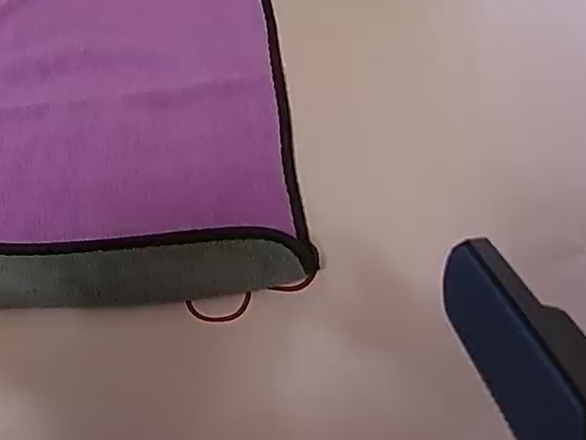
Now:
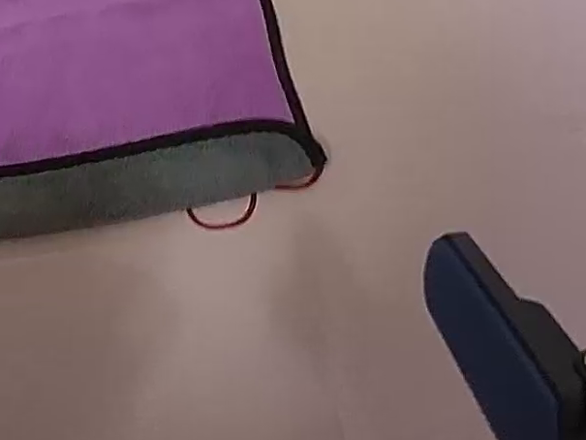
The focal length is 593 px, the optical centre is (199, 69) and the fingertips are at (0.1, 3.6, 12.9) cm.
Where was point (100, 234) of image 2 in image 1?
[105, 314]
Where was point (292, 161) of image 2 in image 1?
[286, 267]
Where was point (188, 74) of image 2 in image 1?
[198, 174]
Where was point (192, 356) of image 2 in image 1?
[181, 434]
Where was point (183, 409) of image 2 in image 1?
out of view
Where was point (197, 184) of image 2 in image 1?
[196, 280]
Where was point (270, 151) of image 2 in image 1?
[266, 257]
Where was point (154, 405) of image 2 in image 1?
out of view
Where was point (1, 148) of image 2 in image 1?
[21, 227]
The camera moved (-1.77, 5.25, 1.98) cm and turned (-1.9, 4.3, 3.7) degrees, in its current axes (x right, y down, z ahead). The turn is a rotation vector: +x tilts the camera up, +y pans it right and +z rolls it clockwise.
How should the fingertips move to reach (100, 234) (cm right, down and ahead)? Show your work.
Match in image 1: (105, 314)
Lens distortion: too large to triangulate
Estimated depth: about 31.9 cm
Right of the camera: about -5.5 cm
Down from the camera: about 9.2 cm
Offset = (right, down, depth) - fingertips = (-5.5, 9.2, 31.9) - (0.1, 3.6, 12.9) = (-5.6, 5.6, 19.0) cm
Would closing now pinch that exact spot? no
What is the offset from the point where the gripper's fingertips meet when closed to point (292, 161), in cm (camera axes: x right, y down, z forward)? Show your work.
Match in image 1: (286, 267)
Lens distortion: too large to triangulate
Estimated depth: about 31.8 cm
Right of the camera = (x - centre x) * depth / focal length = (292 - 199) * 31.8 / 593 = 5.0 cm
Down from the camera = (y - centre y) * depth / focal length = (161 - 69) * 31.8 / 593 = 4.9 cm
Offset = (right, down, depth) - fingertips = (5.0, 4.9, 31.8) - (0.1, 3.6, 12.9) = (4.9, 1.3, 18.9) cm
Would closing now pinch that exact spot? no
